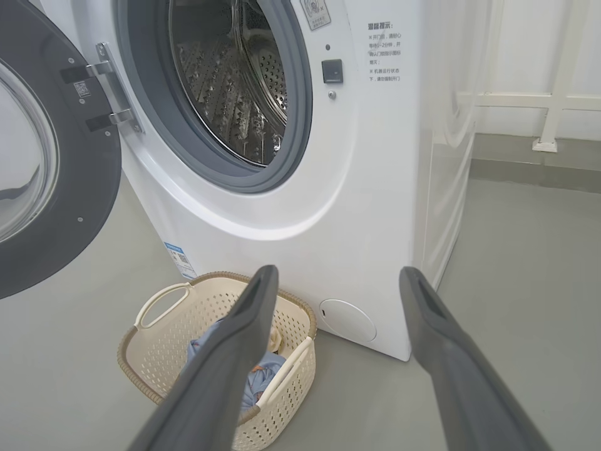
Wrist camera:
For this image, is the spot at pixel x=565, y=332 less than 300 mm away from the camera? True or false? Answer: False
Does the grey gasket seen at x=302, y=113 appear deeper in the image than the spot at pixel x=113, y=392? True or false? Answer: False
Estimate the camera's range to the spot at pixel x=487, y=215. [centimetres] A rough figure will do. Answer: 85 cm
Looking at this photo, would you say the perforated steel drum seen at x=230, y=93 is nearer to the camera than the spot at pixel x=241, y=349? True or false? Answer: False
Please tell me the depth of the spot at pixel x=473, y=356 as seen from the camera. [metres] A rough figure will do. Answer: 0.06 m
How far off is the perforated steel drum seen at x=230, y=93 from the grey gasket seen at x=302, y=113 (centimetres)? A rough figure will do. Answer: 45 cm
